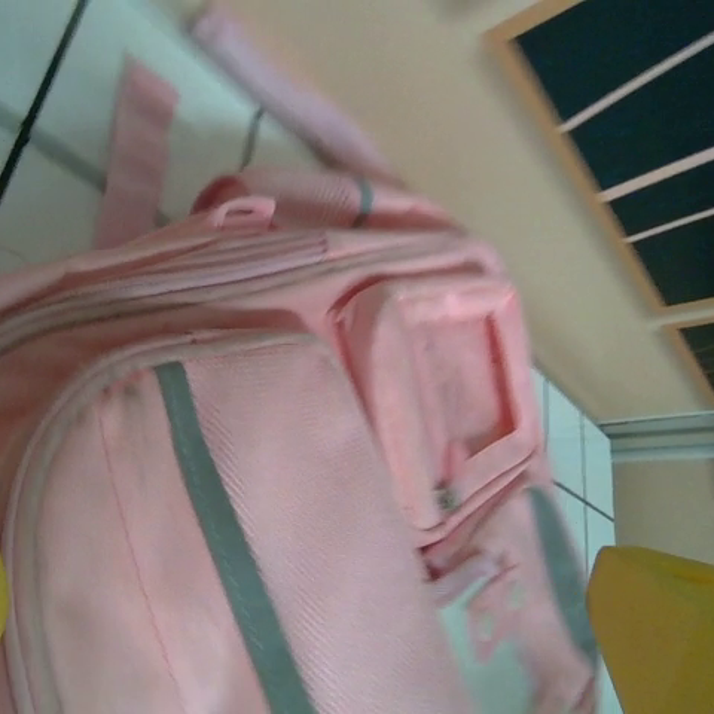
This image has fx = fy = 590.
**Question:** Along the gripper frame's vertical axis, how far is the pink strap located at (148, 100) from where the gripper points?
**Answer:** up 60 mm

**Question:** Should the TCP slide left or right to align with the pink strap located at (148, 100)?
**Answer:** left

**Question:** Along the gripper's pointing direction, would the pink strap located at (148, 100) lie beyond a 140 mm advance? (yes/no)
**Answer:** yes

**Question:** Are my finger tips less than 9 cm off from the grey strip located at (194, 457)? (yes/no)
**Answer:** yes

